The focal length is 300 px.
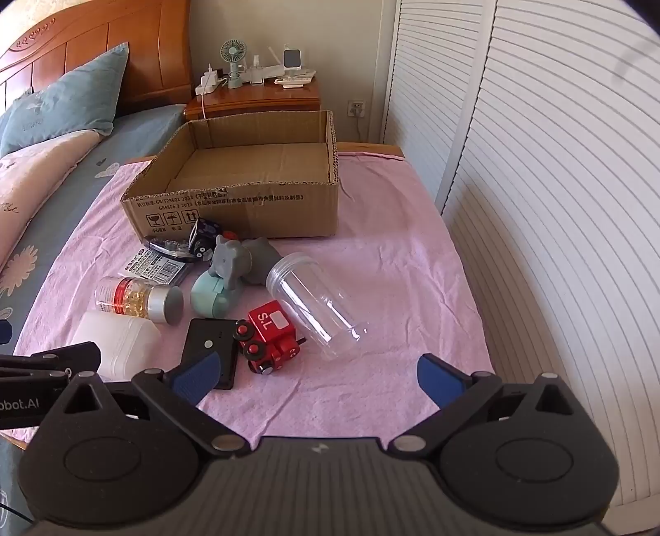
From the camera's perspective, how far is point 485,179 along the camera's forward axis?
0.535 m

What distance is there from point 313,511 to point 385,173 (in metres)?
0.480

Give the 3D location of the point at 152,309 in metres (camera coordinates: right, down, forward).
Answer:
(-0.152, 0.025, 0.251)

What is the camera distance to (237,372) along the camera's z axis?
0.252m

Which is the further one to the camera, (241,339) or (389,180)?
(389,180)

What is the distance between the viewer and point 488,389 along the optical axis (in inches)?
2.88

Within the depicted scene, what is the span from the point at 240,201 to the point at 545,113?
0.465m

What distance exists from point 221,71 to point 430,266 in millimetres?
1219

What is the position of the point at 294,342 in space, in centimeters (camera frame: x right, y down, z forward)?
(-2.1, 5.1, 25.5)

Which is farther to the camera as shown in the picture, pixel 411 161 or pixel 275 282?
pixel 411 161

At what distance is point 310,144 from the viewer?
1.614 feet

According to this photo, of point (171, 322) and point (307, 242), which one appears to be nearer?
point (171, 322)

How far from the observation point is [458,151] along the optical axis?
62.6 cm

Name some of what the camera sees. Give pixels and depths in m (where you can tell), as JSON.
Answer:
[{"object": "red train", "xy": [272, 336], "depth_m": 0.246}, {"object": "clear jar", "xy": [316, 305]}]

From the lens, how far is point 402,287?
1.033 feet

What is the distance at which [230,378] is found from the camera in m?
0.243

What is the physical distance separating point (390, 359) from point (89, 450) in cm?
24.9

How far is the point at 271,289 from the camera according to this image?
0.900 feet
